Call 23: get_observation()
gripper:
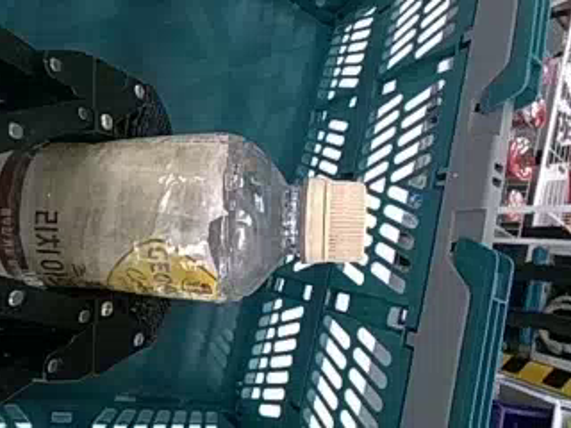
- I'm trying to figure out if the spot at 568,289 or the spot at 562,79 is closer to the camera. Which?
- The spot at 562,79
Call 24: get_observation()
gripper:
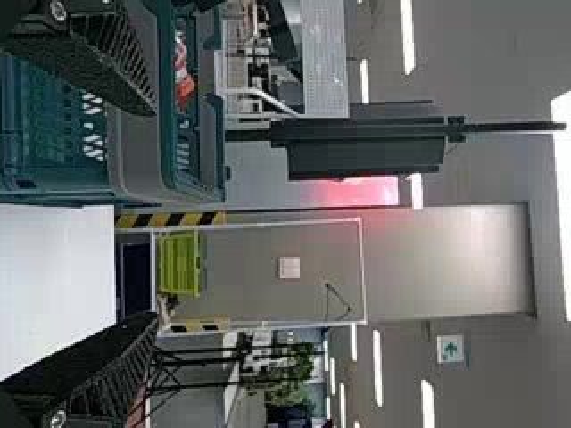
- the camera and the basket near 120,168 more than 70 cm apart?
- No
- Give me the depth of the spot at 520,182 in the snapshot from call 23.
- Approximately 120.2 cm
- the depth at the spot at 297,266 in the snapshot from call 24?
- Approximately 235.8 cm
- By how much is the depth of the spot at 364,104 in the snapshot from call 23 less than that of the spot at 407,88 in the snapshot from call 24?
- 424.5 cm
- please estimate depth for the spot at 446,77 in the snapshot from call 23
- Approximately 24.7 cm
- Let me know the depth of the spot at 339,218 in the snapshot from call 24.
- Approximately 239.9 cm
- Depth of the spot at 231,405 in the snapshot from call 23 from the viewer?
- Approximately 36.3 cm
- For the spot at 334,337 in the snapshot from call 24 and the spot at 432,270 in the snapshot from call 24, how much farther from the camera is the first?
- Approximately 416.9 cm
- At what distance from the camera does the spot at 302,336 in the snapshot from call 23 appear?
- Approximately 30.2 cm
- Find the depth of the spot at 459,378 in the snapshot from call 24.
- Approximately 329.6 cm
